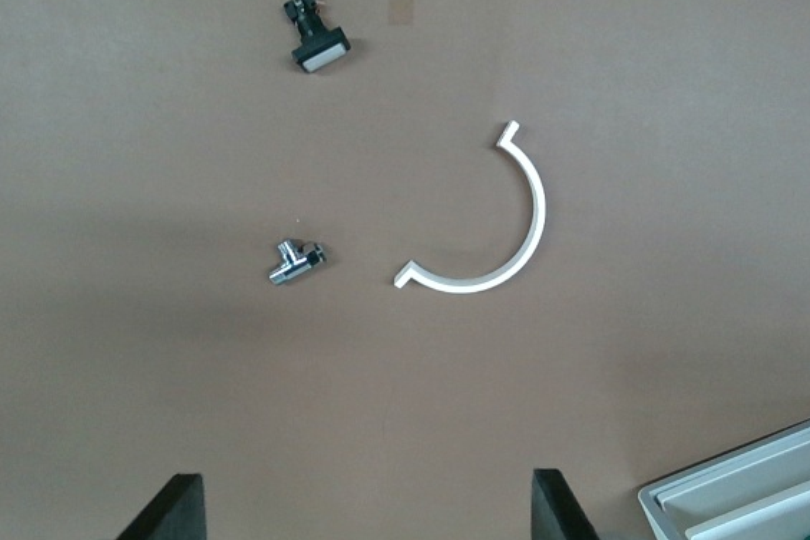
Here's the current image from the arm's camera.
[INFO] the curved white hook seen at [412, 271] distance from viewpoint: 21.7 inches
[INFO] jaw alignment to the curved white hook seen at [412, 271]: right: 0.6 inches, up: 1.2 inches
